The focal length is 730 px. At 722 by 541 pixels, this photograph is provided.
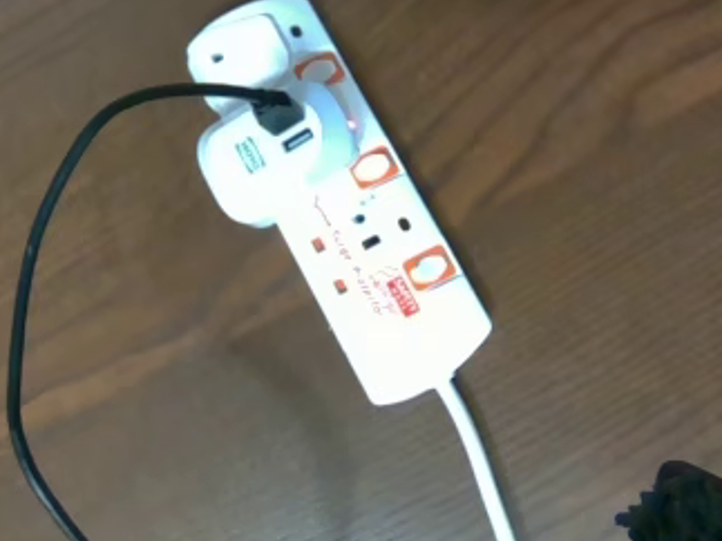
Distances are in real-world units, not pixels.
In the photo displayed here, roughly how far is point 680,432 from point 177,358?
0.792ft

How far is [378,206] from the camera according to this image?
344mm

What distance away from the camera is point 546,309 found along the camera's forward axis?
35.7cm

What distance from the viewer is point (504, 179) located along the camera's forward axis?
14.30 inches

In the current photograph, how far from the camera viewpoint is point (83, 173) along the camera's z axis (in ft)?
1.274

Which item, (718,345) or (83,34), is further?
(83,34)

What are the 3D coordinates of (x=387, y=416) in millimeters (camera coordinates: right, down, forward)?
(12, 72, 361)

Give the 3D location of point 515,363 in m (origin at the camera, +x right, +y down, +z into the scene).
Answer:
(0.071, 0.044, 0.356)

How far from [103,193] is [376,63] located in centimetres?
16.1

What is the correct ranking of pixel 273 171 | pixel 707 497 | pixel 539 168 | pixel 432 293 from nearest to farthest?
pixel 707 497 → pixel 273 171 → pixel 432 293 → pixel 539 168

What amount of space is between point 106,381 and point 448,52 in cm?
24.6

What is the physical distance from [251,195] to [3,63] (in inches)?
7.81

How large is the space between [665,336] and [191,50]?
0.859 feet

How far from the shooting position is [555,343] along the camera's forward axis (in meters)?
0.355

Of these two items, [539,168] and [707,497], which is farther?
[539,168]

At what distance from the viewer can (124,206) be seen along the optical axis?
1.261ft

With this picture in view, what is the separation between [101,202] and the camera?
386 millimetres

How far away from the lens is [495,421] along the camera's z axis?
356 mm

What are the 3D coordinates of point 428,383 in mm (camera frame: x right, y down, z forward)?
(29, 51, 334)

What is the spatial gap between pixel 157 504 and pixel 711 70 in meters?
0.341

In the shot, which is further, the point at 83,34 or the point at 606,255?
the point at 83,34

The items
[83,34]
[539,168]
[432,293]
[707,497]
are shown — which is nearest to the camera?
[707,497]

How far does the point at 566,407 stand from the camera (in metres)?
0.352
